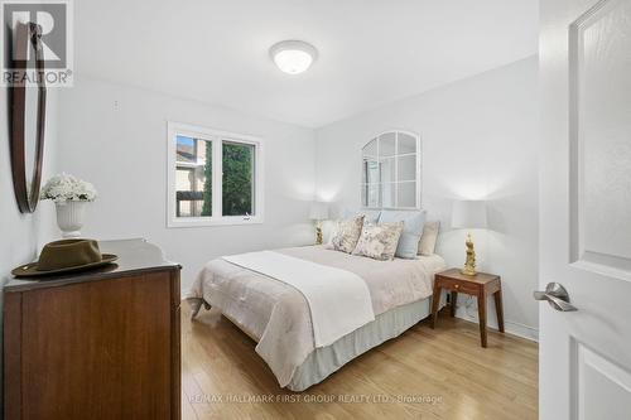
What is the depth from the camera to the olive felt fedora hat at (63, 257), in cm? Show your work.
Opposite edges: (11, 272), (117, 255)
Physical span across the view ≈ 36.7 cm
Span in the image = √((117 − 11)² + (272 − 255)²) = 107 px
Focal length ≈ 280 px
Depth = focal length × physical span ÷ span in the image = 280 × 36.7 ÷ 107 = 96.0 cm
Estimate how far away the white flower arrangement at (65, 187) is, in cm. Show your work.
Opposite edges: (40, 191), (96, 191)
Physical span across the view ≈ 29.4 cm
Span in the image = 96 − 40 = 56 px
Depth = focal length × physical span ÷ span in the image = 280 × 29.4 ÷ 56 = 147.0 cm
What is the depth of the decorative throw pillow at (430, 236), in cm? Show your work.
Opposite edges: (432, 221), (425, 256)
Physical span across the view ≈ 38.9 cm
Span in the image = √((432 − 425)² + (256 − 221)²) = 36 px
Depth = focal length × physical span ÷ span in the image = 280 × 38.9 ÷ 36 = 302.6 cm
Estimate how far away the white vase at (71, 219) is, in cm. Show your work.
Opposite edges: (71, 200), (71, 238)
Physical span across the view ≈ 21.0 cm
Span in the image = 238 − 200 = 38 px
Depth = focal length × physical span ÷ span in the image = 280 × 21.0 ÷ 38 = 154.7 cm
